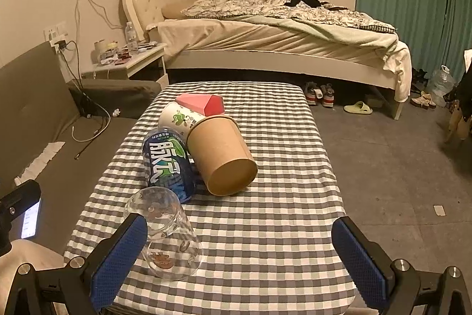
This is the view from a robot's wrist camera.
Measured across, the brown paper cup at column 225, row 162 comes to 0.072 m.
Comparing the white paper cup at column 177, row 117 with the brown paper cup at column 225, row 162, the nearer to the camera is the brown paper cup.
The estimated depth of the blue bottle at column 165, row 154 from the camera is 0.286 m.
